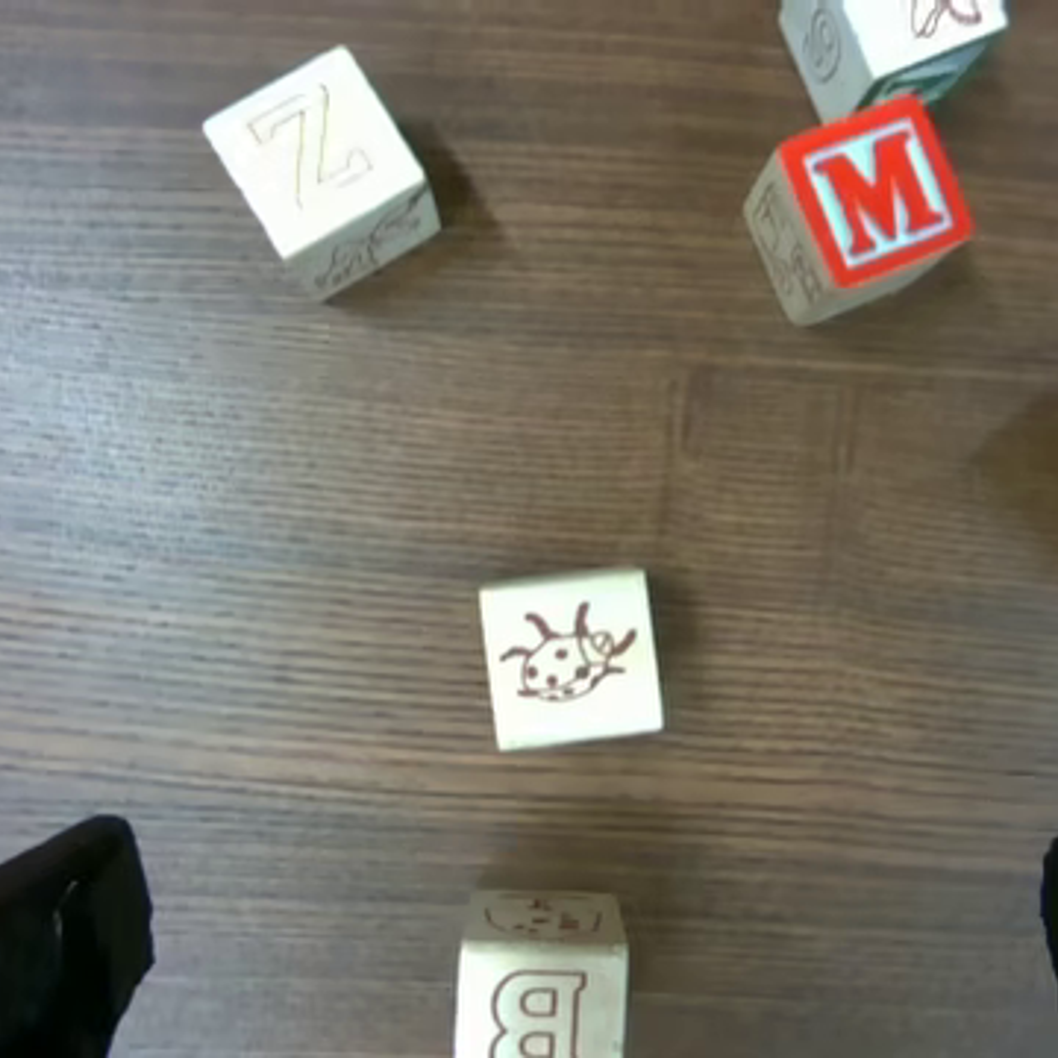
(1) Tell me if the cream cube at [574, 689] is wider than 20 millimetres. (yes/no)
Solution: yes
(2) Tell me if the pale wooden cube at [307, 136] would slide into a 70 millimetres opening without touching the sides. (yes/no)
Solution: yes
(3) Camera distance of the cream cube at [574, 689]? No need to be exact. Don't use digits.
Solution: one hundred seventy-four millimetres
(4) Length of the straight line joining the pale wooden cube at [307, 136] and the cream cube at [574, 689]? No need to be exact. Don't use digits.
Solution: one hundred twelve millimetres
